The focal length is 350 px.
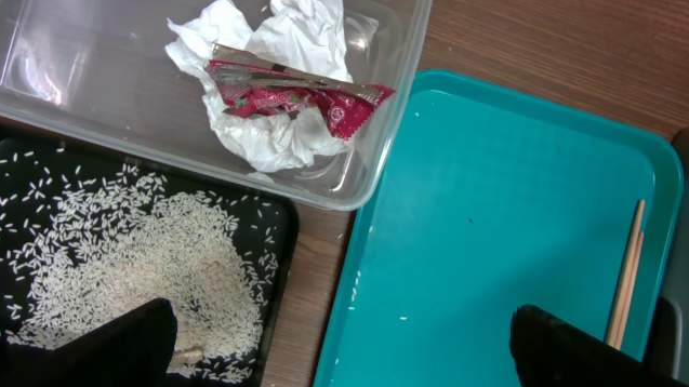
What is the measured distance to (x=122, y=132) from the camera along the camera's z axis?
0.985ft

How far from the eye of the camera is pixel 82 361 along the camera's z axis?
0.062 metres

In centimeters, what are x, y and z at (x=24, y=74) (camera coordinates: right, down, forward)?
(-26.7, -10.0, 29.1)

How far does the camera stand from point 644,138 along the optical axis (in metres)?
0.340

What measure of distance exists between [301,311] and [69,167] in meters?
0.232

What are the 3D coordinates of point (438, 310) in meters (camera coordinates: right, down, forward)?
(0.088, 0.110, 0.327)

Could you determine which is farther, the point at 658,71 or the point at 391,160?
the point at 658,71

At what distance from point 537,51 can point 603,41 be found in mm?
73

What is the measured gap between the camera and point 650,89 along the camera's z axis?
0.355 m

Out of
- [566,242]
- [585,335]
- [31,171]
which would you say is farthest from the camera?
[566,242]

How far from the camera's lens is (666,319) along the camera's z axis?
33.1 cm

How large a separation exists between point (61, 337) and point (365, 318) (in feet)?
0.848

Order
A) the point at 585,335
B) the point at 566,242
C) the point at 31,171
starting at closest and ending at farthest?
the point at 585,335, the point at 31,171, the point at 566,242

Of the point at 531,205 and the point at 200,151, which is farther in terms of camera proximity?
the point at 531,205

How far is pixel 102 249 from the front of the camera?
0.967 ft

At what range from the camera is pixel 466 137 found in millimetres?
330

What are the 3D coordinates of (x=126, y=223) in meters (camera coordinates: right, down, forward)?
(-0.186, 0.025, 0.297)

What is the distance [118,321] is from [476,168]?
0.313 metres

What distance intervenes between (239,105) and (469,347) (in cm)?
29.9

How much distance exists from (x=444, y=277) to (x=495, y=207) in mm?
83

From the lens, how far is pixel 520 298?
335mm

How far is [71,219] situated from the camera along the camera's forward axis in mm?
292

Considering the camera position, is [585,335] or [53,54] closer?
[585,335]
